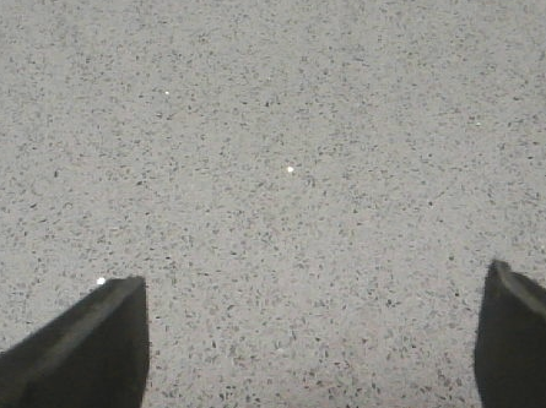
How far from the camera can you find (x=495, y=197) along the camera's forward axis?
1.048 feet

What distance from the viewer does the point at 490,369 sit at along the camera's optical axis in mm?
107

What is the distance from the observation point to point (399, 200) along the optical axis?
12.73 inches

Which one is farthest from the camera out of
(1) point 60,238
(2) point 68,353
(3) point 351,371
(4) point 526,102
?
(4) point 526,102

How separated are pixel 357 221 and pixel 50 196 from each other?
0.170 m

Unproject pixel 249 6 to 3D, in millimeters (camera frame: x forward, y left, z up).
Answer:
(414, 16, 137)

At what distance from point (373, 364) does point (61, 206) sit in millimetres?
187

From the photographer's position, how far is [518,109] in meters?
0.349

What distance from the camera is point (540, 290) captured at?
0.099m

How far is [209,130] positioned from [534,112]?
19.4cm

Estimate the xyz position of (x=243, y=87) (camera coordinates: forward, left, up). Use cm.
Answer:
(37.5, 1.8, 7.3)

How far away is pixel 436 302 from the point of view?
29.2 centimetres

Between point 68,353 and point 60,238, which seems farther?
point 60,238

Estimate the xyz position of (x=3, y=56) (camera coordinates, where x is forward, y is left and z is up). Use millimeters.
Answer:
(404, 176, 97)

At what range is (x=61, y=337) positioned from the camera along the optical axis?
0.291 feet

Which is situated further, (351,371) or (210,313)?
(210,313)

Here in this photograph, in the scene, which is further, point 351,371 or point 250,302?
point 250,302

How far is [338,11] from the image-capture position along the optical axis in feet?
1.331

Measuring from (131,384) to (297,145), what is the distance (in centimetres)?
25.3

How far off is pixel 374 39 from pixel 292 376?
0.736 ft

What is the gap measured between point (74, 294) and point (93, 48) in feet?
0.575

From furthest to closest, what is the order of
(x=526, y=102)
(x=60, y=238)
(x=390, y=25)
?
(x=390, y=25), (x=526, y=102), (x=60, y=238)

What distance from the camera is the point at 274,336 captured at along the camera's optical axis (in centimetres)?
29.0
